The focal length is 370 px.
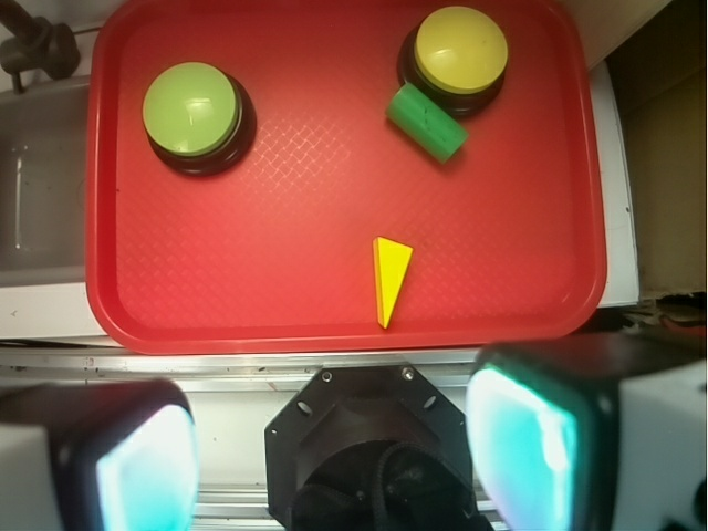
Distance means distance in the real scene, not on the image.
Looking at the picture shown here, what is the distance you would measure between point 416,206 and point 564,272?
0.137 meters

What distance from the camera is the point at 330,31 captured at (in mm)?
304

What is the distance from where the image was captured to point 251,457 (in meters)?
0.308

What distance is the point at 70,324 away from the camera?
0.313 meters

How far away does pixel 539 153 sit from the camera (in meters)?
0.300

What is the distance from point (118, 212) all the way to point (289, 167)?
0.151 meters

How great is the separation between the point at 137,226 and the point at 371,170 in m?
0.202

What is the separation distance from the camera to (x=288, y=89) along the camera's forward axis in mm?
304

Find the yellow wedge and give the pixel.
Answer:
[391, 281]

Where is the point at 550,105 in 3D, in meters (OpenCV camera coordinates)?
(0.183, -0.141, 0.299)

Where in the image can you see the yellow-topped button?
(462, 50)

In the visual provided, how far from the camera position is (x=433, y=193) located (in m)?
0.300

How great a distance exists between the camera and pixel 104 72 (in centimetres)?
29.9

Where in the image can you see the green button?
(191, 108)

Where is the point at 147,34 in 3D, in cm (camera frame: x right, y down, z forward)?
(-16.8, -21.1, 30.7)

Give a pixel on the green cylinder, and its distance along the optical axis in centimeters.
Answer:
(426, 124), 27.3 centimeters

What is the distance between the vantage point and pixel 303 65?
30.4 cm

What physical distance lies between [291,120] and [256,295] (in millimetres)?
150
